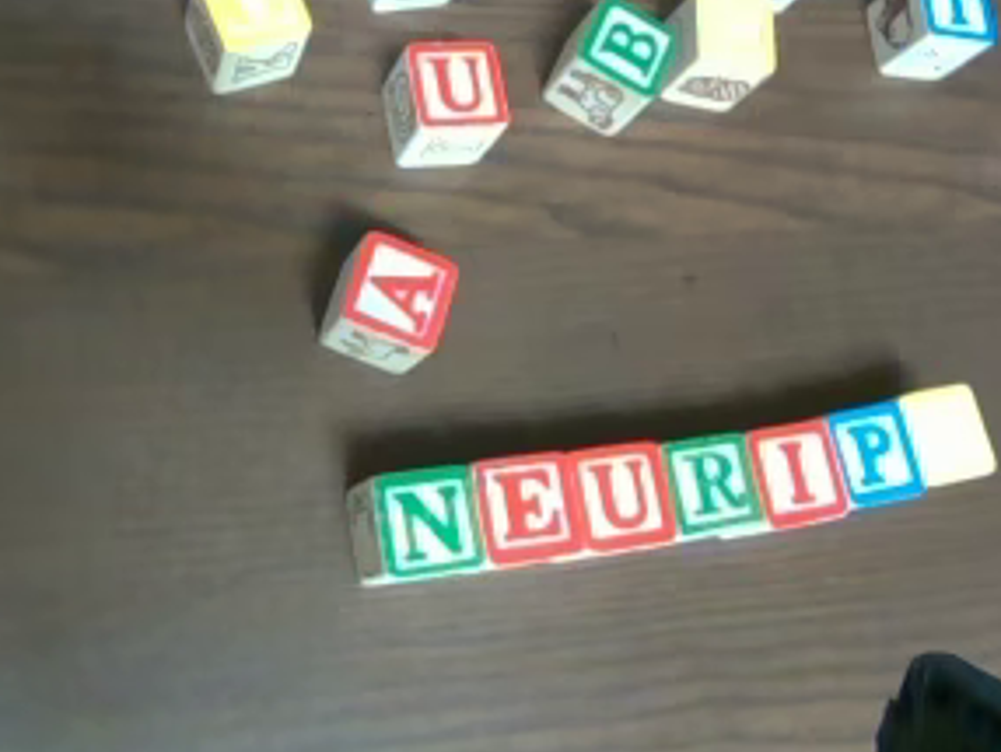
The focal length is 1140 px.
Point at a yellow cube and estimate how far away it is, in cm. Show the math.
Location: (943, 431)
Endpoints: (934, 388), (965, 481)
Size in the image = √((965 − 934)² + (481 − 388)²) = 98 px
True size ≈ 3.1 cm
Depth = focal length × true size / size in the image = 1140 × 3.1 / 98 = 36.1 cm
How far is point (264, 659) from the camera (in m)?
0.33
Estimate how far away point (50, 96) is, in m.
0.36
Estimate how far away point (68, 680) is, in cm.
31.2
